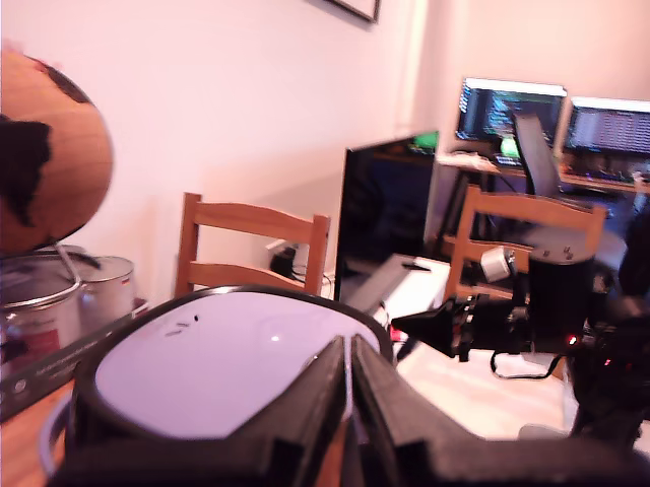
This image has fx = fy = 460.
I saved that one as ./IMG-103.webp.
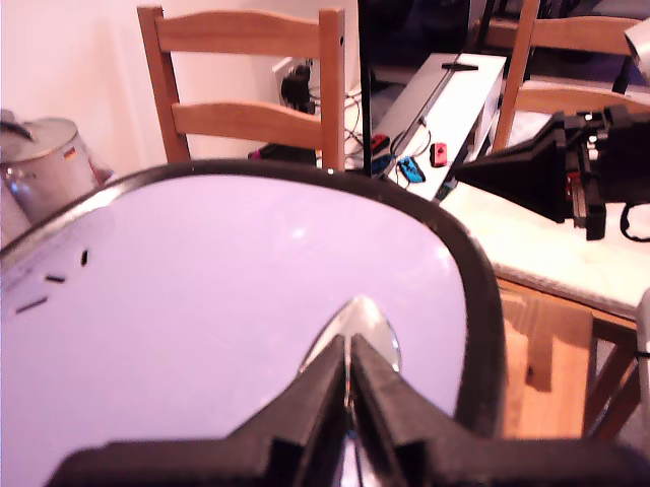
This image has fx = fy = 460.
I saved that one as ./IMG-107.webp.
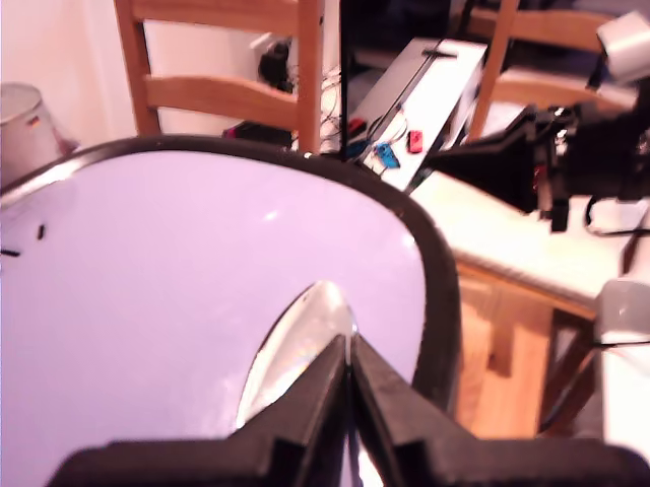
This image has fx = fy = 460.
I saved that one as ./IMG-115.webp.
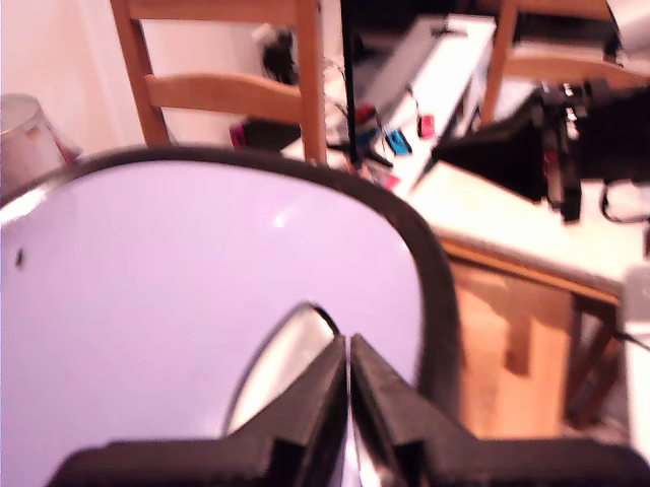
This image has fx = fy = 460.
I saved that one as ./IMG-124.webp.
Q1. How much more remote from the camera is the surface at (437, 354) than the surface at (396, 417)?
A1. Roughly 0.043 m

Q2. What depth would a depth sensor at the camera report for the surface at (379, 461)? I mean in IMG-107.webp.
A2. Roughly 0.088 m

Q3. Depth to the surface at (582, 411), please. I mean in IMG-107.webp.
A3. Roughly 0.311 m

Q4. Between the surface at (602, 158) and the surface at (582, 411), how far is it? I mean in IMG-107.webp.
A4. Roughly 0.169 m

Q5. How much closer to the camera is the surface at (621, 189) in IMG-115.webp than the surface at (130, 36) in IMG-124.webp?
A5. 0.296 m

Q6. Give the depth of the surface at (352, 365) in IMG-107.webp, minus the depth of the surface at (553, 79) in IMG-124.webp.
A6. -0.621 m

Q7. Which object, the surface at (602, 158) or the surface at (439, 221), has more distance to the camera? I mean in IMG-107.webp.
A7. The surface at (602, 158)

